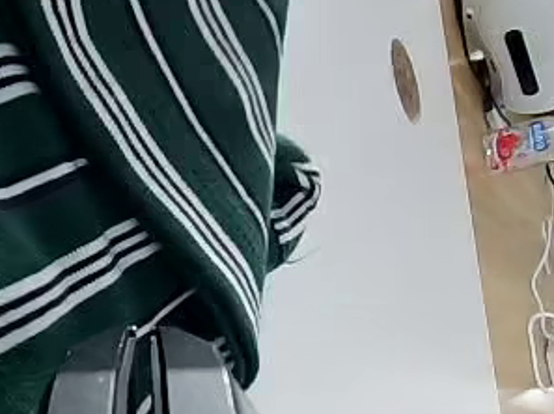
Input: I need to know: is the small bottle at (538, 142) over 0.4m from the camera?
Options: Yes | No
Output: Yes
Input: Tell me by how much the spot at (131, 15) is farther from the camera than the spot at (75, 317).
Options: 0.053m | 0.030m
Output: 0.030m
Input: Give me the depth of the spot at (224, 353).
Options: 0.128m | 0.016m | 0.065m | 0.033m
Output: 0.128m
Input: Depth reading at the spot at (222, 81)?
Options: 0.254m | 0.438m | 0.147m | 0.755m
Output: 0.147m
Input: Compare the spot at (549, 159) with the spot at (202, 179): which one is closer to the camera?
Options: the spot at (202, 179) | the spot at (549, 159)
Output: the spot at (202, 179)
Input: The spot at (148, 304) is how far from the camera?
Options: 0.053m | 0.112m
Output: 0.112m
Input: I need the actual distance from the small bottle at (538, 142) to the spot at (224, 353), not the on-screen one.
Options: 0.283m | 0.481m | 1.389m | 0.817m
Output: 0.481m
